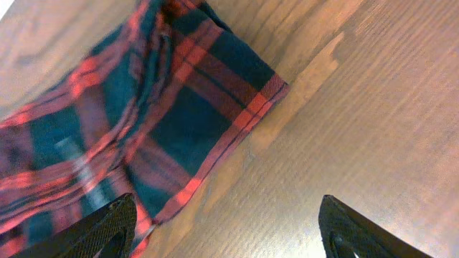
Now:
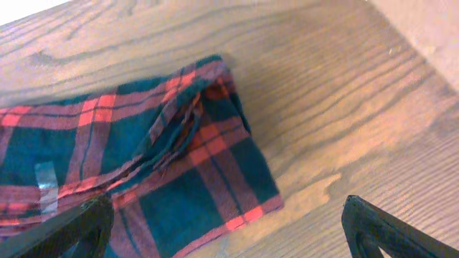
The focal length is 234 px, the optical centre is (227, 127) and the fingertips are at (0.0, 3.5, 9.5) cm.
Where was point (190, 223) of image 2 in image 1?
[199, 134]
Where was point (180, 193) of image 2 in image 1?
[180, 112]
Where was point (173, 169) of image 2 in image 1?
[167, 95]
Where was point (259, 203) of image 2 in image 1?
[258, 91]
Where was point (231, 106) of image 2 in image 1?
[198, 12]
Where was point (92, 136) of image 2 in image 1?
[88, 102]
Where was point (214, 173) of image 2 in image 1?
[202, 80]
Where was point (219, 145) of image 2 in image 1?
[198, 54]
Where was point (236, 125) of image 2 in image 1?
[207, 27]
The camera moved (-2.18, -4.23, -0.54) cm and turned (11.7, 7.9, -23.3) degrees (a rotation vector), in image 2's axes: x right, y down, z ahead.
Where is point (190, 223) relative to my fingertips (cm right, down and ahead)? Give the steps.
Match in image 1: (199, 134)
Lens distortion: small
With the camera's turn undone = (199, 134) rotated by (-11.7, -7.9, 23.3) degrees = (155, 163)
Shift in y = 163 - 223 = -60 px
Pixels from centre = 163 - 127 = 36 px
Depth = (focal length * move down - pixels from centre * move ahead) / shift = (234 * (-4.23) - 36 * (-0.54)) / (-60) = (-989.82 - (-19.44)) / (-60) = -970.38 / (-60) = 16.2 cm
Right of the camera = (x - centre x) * depth / focal length = (190 - 227) * 16.2 / 234 = -2.6 cm
Down from the camera = (y - centre y) * depth / focal length = (223 - 127) * 16.2 / 234 = 6.6 cm
Offset = (right, down, depth) - fingertips = (-2.6, 6.6, 16.2) - (0.0, 3.5, 9.5) = (-2.6, 3.1, 6.7) cm
Between the fingers? no
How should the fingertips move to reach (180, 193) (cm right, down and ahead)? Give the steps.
Match in image 1: (180, 112)
Lens distortion: small
With the camera's turn undone = (180, 112) rotated by (-11.7, -7.9, 23.3) degrees = (147, 134)
Shift in y = 134 - 193 = -59 px
Pixels from centre = 134 - 127 = 7 px
Depth = (focal length * move down - pixels from centre * move ahead) / shift = (234 * (-4.23) - 7 * (-0.54)) / (-59) = (-989.82 - (-3.78)) / (-59) = -986.04 / (-59) = 16.7 cm
Right of the camera = (x - centre x) * depth / focal length = (180 - 227) * 16.7 / 234 = -3.4 cm
Down from the camera = (y - centre y) * depth / focal length = (193 - 127) * 16.7 / 234 = 4.7 cm
Offset = (right, down, depth) - fingertips = (-3.4, 4.7, 16.7) - (0.0, 3.5, 9.5) = (-3.4, 1.2, 7.2) cm
Between the fingers? no
